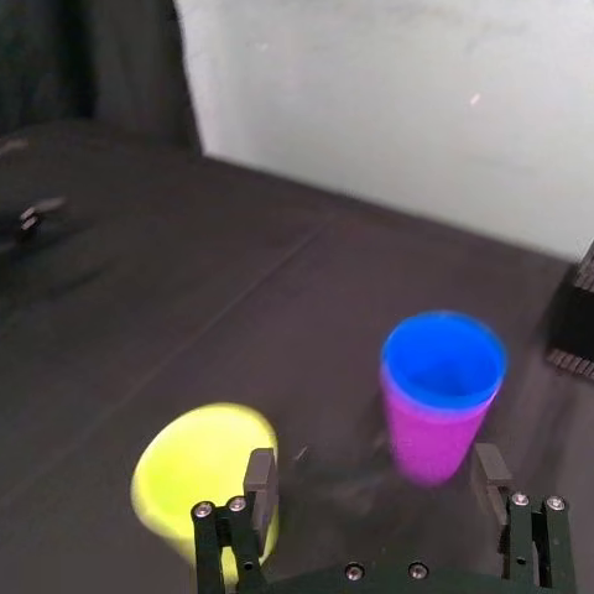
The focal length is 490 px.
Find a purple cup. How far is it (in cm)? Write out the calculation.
Location: (443, 361)
Edge pixels: (396, 458), (467, 316)
Apparent size = sqrt((467 - 396)**2 + (458 - 316)**2) = 159 px
True size ~ 9.7 cm
Distance = focal length * true size / apparent size = 490 * 9.7 / 159 = 29.9 cm
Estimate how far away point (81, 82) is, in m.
0.83
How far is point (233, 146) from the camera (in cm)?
104.4
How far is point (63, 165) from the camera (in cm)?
68.2
